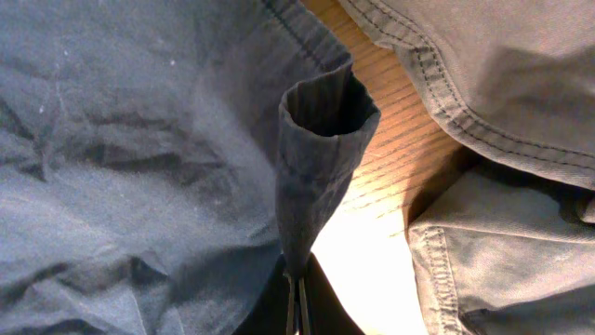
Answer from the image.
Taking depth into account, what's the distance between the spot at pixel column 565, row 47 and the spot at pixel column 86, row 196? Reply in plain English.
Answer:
Taking depth into account, the spot at pixel column 565, row 47 and the spot at pixel column 86, row 196 are 238 mm apart.
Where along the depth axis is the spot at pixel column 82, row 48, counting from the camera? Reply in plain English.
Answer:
Measured from the camera, the spot at pixel column 82, row 48 is 141 mm away.
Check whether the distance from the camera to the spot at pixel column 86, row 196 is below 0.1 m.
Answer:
No
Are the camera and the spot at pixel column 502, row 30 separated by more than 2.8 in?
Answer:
Yes
